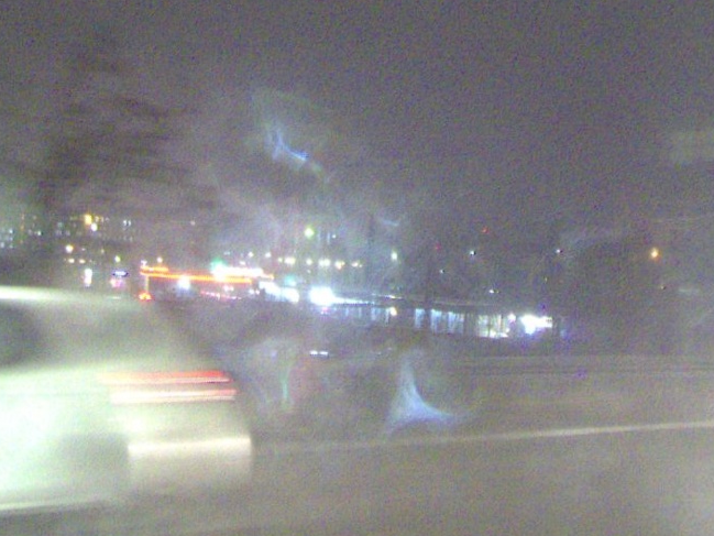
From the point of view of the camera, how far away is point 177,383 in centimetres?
646

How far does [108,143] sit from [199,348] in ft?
31.9

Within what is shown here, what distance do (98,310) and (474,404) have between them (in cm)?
580

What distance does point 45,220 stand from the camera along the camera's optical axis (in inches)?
661

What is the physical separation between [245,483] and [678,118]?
10.2 metres

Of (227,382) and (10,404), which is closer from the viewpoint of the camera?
(10,404)

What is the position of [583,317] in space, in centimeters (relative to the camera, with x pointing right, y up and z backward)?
(350, -77, -1797)

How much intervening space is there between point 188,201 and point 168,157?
201cm

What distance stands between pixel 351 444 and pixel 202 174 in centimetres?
780

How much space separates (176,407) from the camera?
6434mm

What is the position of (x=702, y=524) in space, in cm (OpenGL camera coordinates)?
(219, -160, -742)

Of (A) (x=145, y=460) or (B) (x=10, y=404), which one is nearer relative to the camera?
(B) (x=10, y=404)

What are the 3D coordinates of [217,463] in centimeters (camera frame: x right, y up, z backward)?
(-87, -117, -665)

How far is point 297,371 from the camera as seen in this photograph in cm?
1081

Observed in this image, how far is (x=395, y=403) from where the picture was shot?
11.9 m

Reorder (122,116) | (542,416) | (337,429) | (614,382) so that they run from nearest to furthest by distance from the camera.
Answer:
(337,429) → (542,416) → (614,382) → (122,116)

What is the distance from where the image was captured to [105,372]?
244 inches

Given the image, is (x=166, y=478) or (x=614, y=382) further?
(x=614, y=382)

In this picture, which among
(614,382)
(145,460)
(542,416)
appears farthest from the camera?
(614,382)

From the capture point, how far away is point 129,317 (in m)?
6.48

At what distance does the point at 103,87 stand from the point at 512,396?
911 cm

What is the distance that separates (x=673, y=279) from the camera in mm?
14811

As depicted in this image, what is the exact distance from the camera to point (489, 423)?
11784 mm
